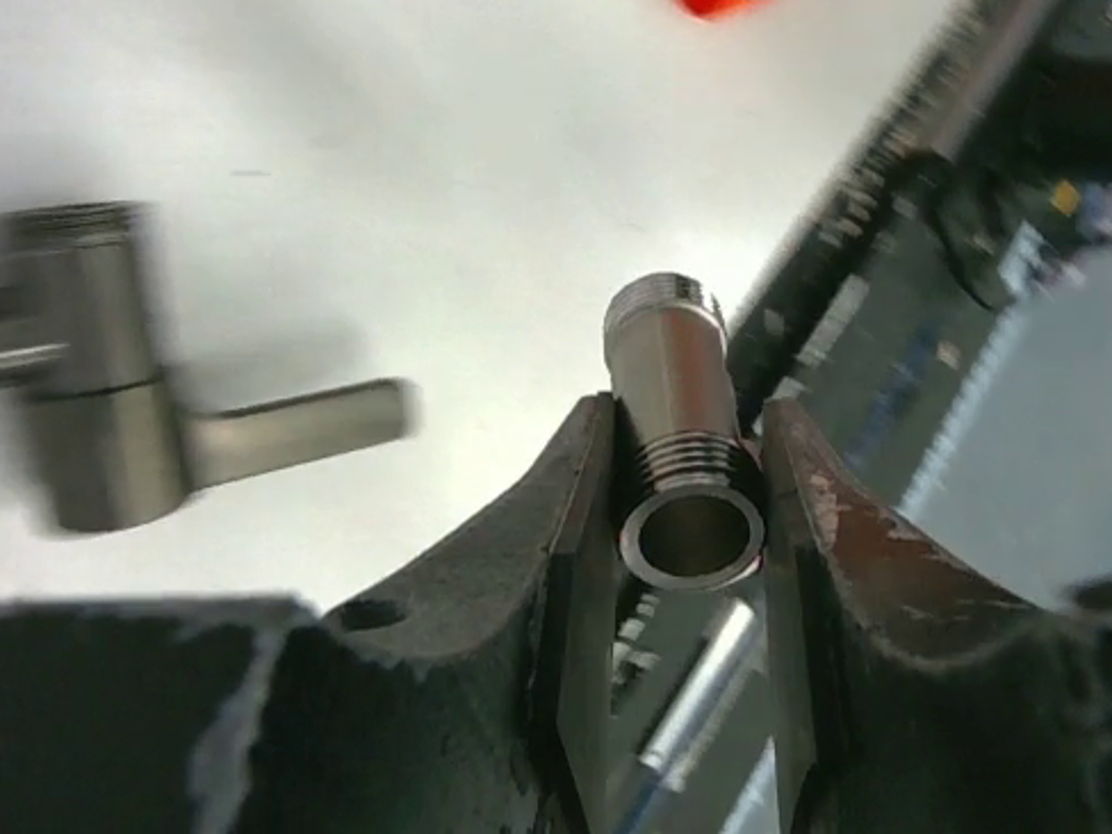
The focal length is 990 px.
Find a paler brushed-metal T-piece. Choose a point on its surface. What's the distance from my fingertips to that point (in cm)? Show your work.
Where the fingertips would meet: pixel (693, 414), depth ≈ 14.9 cm
Paler brushed-metal T-piece: pixel (48, 333), depth ≈ 18.7 cm
Forward = object depth - fingertip depth = 18.7 - 14.9 = 3.8 cm
Right of the fingertips ≈ -12.4 cm
Down from the fingertips ≈ -1.0 cm
Total distance = √(forward² + right² + down²) = √(3.8² + (-12.4)² + (-1.0)²) = 13.0 cm
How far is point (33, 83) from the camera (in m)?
0.20
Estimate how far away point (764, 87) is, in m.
0.36
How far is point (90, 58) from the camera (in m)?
0.20
